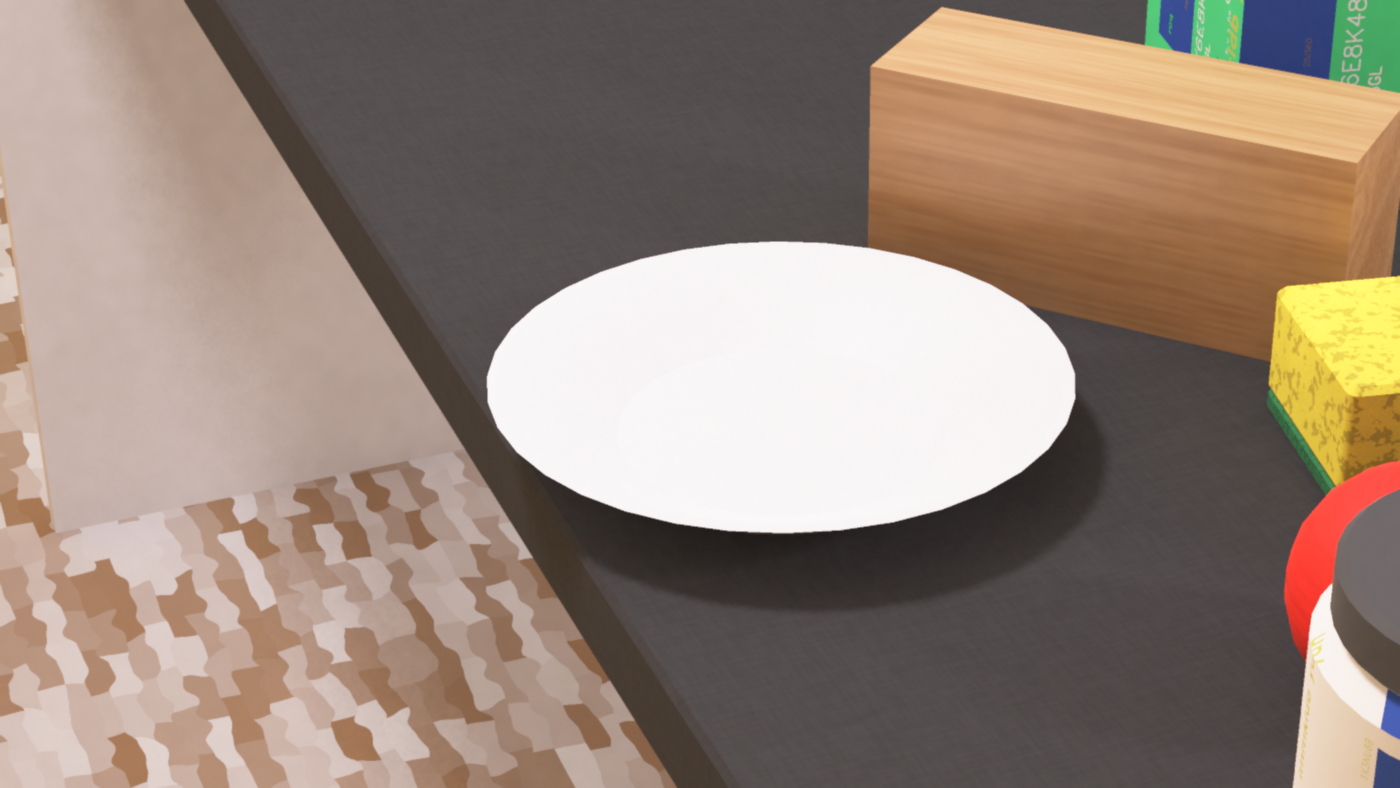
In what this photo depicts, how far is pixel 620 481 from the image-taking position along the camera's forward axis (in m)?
0.830

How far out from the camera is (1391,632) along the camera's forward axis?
57.3cm

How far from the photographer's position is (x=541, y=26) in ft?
3.736

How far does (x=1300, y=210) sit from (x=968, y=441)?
12.4cm

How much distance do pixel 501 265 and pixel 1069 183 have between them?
18.8cm

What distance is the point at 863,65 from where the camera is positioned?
3.616 ft

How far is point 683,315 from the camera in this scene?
91.0cm

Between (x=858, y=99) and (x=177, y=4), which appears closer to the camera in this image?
(x=858, y=99)

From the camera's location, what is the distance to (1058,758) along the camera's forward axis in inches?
28.80

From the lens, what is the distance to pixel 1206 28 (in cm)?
99.0

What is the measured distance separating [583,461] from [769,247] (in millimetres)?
124

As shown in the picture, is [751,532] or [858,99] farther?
[858,99]

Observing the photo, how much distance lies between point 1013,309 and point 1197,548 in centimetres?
11.0

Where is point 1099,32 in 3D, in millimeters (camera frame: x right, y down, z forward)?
(152, -137, 1126)

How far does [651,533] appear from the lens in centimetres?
82.4

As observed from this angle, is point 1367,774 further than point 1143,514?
No

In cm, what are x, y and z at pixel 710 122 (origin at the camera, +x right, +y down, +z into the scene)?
(0.4, -9.7, 106.0)

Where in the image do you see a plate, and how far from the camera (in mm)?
(781, 387), 885 mm
